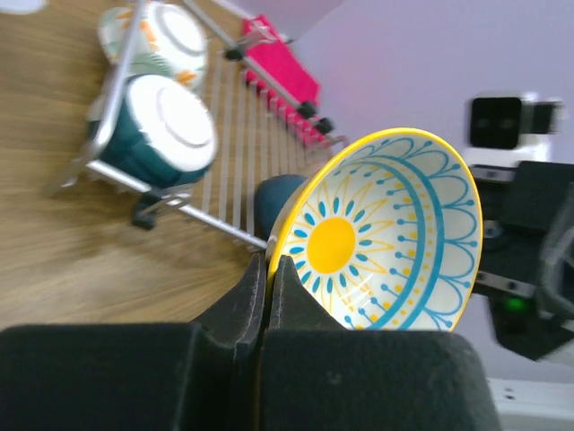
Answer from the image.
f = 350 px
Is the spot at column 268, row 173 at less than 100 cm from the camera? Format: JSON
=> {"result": true}
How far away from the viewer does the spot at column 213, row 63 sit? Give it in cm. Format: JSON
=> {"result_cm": 56.7}
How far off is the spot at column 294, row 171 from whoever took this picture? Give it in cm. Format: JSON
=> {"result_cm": 65.6}
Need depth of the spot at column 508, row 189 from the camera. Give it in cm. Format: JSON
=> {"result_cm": 24.6}
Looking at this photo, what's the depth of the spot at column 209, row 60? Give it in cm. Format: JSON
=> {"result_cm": 55.9}
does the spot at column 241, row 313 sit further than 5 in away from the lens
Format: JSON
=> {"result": false}
